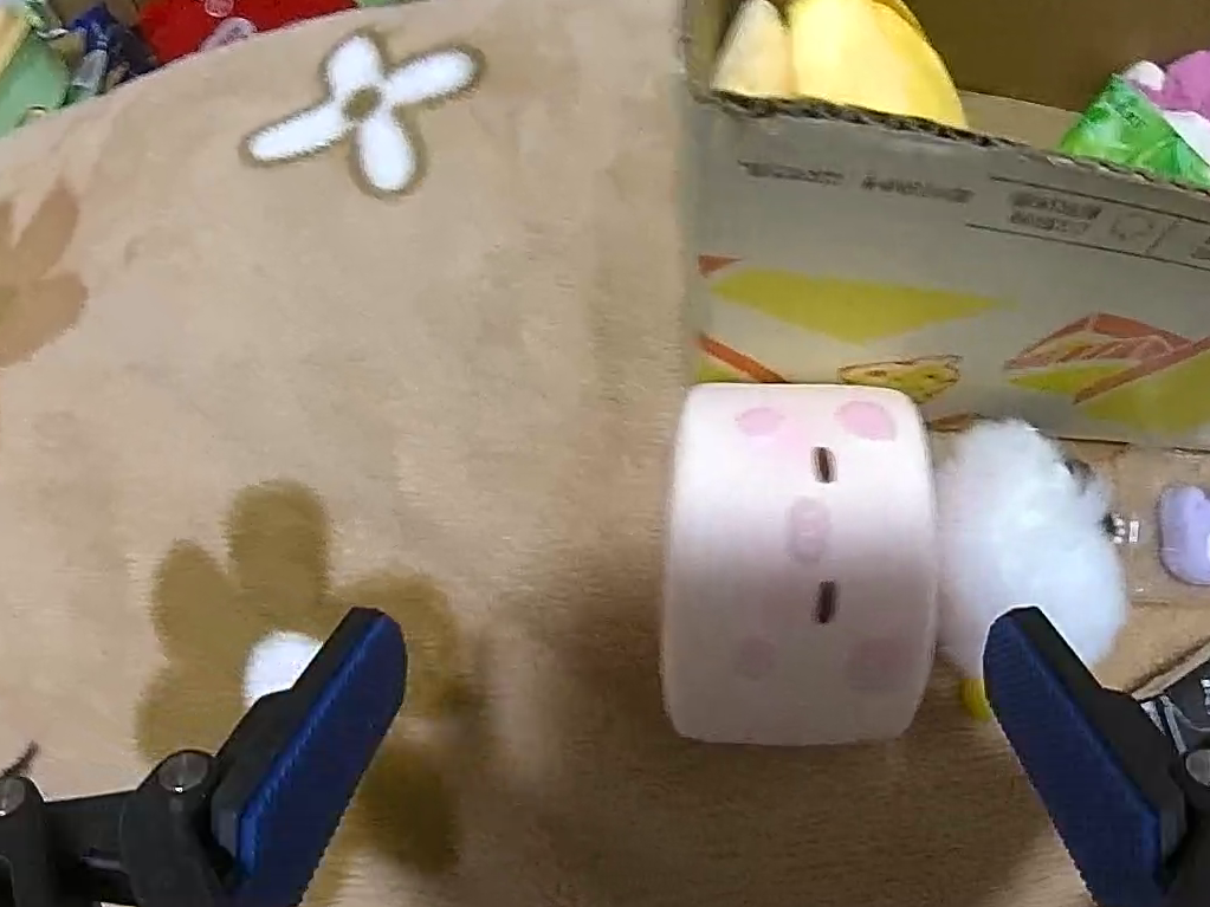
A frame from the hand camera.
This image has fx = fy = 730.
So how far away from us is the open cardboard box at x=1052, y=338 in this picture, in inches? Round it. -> 6 inches
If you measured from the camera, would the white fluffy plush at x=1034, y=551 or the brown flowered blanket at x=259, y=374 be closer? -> the white fluffy plush
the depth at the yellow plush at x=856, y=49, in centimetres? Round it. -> 14 centimetres
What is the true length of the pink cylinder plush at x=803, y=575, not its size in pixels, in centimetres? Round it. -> 7 centimetres
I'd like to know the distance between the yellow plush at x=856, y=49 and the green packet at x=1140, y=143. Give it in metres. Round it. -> 0.08 metres
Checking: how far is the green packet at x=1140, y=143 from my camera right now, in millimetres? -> 146 millimetres
